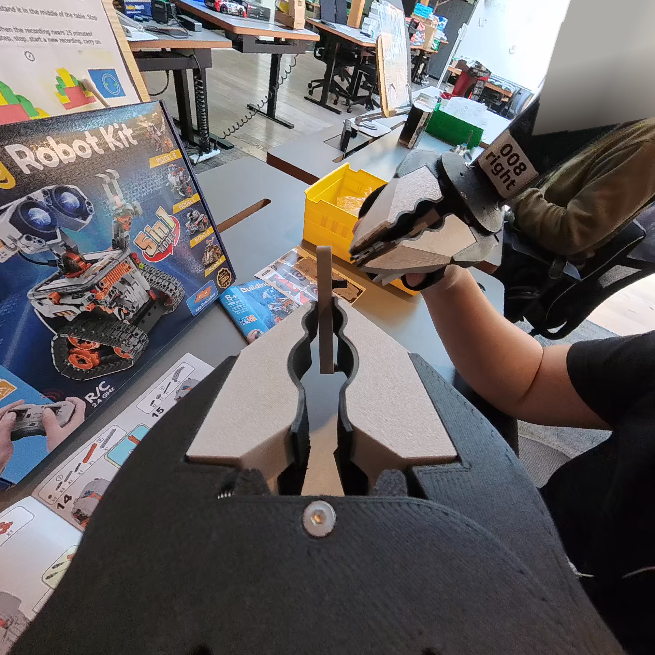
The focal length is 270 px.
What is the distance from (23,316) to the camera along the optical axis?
216mm

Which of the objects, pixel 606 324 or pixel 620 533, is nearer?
pixel 620 533

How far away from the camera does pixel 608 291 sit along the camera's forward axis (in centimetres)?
96.2

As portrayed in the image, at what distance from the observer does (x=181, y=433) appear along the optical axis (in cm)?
7.0

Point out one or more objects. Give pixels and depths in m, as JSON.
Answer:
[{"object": "flat grey beam", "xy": [323, 269], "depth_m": 0.144}, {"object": "small black pin", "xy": [339, 283], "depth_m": 0.153}, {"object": "robot kit box", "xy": [106, 248], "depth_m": 0.261}, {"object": "yellow bin", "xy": [333, 209], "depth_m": 0.497}, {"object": "grey table", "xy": [248, 198], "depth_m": 0.629}, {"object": "open instruction booklet", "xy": [117, 443], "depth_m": 0.279}]

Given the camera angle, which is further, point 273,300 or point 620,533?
point 273,300

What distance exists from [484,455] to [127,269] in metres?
0.34

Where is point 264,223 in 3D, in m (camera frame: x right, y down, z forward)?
(-0.134, -0.223, 0.587)

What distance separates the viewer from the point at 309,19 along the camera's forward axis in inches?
128.07

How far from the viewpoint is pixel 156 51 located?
150.6 cm

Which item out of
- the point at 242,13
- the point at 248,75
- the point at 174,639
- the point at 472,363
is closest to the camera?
the point at 174,639

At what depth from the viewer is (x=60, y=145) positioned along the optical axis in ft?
0.72

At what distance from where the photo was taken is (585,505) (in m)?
0.29

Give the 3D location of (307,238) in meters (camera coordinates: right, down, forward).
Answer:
(-0.041, -0.186, 0.576)

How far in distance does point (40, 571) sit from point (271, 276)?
411 millimetres

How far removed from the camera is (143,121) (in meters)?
0.27

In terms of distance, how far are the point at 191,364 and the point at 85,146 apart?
23.7 cm

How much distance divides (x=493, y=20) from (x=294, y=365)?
13.268 feet
